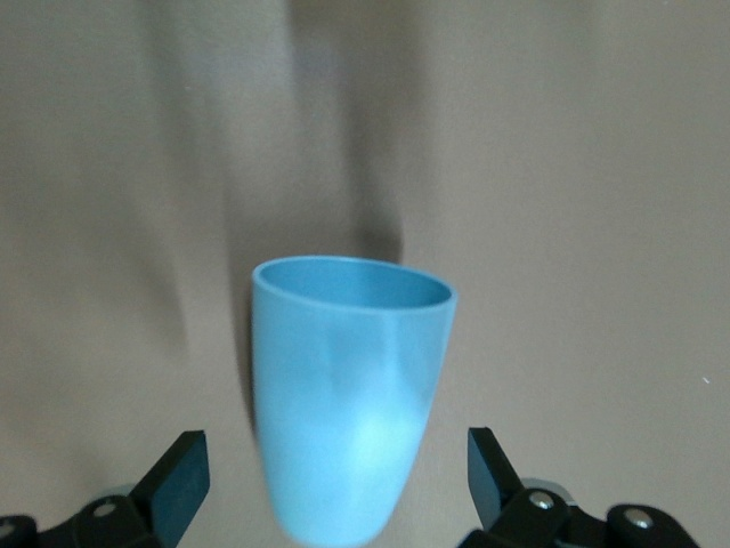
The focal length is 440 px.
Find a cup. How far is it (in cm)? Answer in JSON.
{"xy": [350, 331], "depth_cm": 14.7}
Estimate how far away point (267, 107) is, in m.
0.20
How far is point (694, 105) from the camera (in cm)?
23.9
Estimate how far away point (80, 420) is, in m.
0.20
